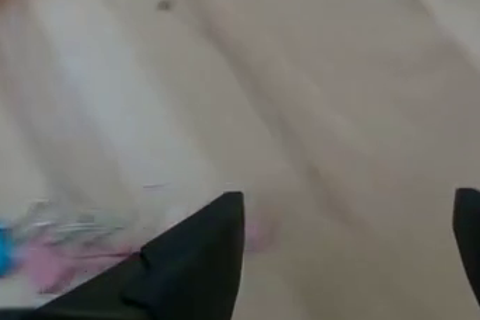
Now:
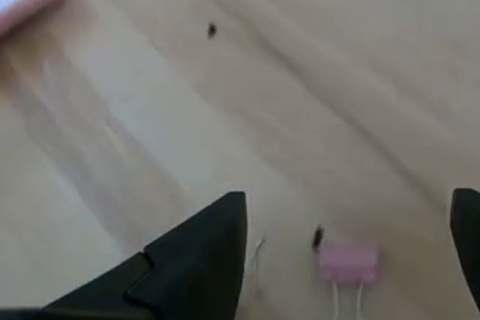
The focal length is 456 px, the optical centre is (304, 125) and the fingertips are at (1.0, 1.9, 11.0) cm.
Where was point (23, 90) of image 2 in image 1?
out of view
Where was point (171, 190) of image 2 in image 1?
[102, 148]
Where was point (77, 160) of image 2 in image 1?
[23, 104]
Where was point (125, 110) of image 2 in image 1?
[74, 64]
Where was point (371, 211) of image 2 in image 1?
[269, 190]
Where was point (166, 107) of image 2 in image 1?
[110, 69]
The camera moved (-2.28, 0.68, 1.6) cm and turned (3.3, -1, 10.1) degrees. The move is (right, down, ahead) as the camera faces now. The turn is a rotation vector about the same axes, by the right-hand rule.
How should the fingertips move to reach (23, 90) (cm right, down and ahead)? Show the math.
Match in image 1: out of view, so can't triangulate
Estimated depth ≈ 15.1 cm
Right of the camera = (x − centre x) × depth ÷ focal length = (23 − 304) × 15.1 ÷ 456 = -9.3 cm
Down from the camera = (y − centre y) × depth ÷ focal length = (90 − 125) × 15.1 ÷ 456 = -1.2 cm
From the fingertips = (right, down, depth) − fingertips = (-9.3, -1.2, 15.1) − (1.0, 1.9, 11.0) = (-10.3, -3.1, 4.1) cm
Between the fingers? no
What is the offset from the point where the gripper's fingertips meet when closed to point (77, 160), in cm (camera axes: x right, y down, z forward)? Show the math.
Match in image 1: (23, 104)
Lens distortion: small
Without the rotation = (23, 104) rotated by (-3.3, 1, -10.1) degrees = (36, 179)
Disparity in x = 36 − 77 = -41 px
Pixels from centre = 36 − 304 = -268 px
Depth = (focal length × move right − pixels from centre × move ahead) ÷ disparity = (456 × (-2.28) − (-268) × 1.6) ÷ (-41) = (-1039.68 − (-428.8)) ÷ (-41) = -610.88 ÷ (-41) = 14.9 cm
Right of the camera = (x − centre x) × depth ÷ focal length = (77 − 304) × 14.9 ÷ 456 = -7.4 cm
Down from the camera = (y − centre y) × depth ÷ focal length = (160 − 125) × 14.9 ÷ 456 = 1.1 cm
From the fingertips = (right, down, depth) − fingertips = (-7.4, 1.1, 14.9) − (1.0, 1.9, 11.0) = (-8.4, -0.8, 3.9) cm
Between the fingers? no
